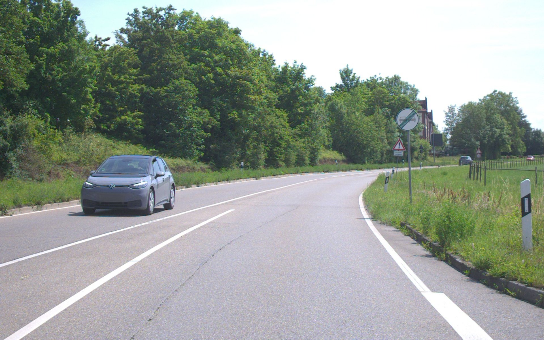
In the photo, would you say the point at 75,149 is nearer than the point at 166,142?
Yes

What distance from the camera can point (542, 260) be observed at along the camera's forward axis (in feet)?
35.3

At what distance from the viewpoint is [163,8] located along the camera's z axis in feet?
233

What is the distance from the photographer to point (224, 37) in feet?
244

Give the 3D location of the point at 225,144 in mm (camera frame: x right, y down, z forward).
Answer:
(-3331, -1615, 72060)

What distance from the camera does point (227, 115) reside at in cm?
7245

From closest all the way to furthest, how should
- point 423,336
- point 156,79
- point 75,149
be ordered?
point 423,336
point 75,149
point 156,79

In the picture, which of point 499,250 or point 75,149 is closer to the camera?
point 499,250

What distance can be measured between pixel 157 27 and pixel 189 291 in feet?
197

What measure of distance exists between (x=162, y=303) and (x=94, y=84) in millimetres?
47423

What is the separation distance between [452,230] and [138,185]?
39.8ft

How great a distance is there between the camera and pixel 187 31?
7556 cm

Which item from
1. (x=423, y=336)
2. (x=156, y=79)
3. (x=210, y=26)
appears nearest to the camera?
(x=423, y=336)

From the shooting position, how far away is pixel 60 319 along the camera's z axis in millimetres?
9079

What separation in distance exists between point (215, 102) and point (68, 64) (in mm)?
19535

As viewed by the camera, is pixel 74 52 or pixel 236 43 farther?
pixel 236 43

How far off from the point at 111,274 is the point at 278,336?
4.68 m

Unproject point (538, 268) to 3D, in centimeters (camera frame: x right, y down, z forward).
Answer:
(302, 114, 1093)

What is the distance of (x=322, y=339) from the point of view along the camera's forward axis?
27.2ft

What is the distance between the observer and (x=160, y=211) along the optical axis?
83.8 ft

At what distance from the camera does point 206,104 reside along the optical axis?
237ft

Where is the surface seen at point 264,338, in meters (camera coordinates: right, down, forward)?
(-0.05, 1.45, 8.23)

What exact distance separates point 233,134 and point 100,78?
2140cm
